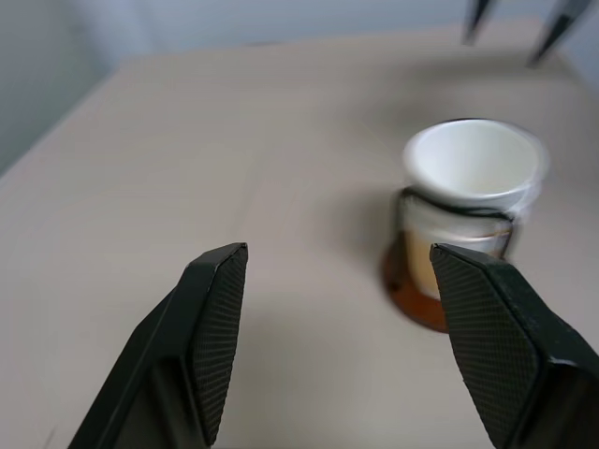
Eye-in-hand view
Q1. Which object lies further away from the lens, point (x=528, y=435) or point (x=438, y=249)?
A1. Point (x=438, y=249).

Q2. Need the farther of point (x=460, y=123) and point (x=121, y=30) from the camera.
A2. Point (x=121, y=30).

Q3. Looking at this photo, what's the depth of point (x=242, y=245)? Report lengths in cm.
A3. 9.8 centimetres.

Q4. what depth is point (x=448, y=325) at
Report lengths in cm.
A4. 9.4 centimetres.

